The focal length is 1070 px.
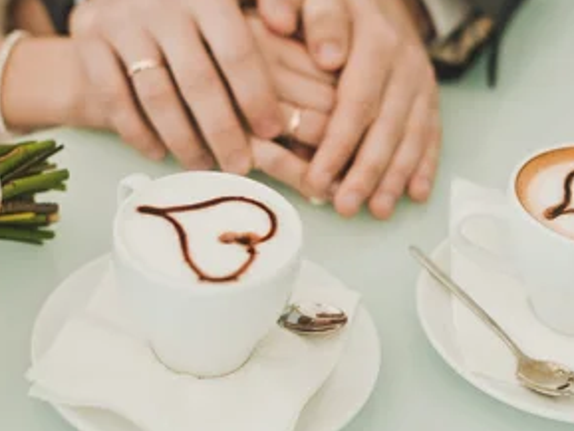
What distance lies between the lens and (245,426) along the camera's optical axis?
1.91 feet

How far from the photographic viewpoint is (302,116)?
2.79ft

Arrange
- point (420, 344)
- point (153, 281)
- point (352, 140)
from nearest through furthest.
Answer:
point (153, 281) < point (420, 344) < point (352, 140)

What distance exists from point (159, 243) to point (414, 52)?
1.24 ft

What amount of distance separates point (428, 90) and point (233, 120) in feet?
0.57

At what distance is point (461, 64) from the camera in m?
0.96

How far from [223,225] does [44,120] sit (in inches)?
13.0

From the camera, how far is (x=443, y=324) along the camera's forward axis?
671 mm

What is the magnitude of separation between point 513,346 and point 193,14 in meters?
0.37

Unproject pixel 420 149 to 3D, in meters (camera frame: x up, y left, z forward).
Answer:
(0.05, -0.10, 0.82)

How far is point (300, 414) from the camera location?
0.61 m

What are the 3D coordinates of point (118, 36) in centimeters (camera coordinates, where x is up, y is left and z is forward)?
(14, 13, 84)

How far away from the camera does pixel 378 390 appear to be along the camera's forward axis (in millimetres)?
647

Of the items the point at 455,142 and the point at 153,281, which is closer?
the point at 153,281

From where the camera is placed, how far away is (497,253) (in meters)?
0.71

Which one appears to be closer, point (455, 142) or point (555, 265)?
point (555, 265)

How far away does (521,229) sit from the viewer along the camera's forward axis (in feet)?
2.11

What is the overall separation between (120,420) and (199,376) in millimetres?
50

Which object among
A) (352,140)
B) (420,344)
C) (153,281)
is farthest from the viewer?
(352,140)

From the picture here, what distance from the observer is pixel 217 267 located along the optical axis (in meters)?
0.57

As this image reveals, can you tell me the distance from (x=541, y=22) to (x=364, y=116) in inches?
11.4

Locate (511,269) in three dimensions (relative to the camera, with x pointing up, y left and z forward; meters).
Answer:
(-0.04, -0.15, 0.71)

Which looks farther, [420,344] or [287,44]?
[287,44]
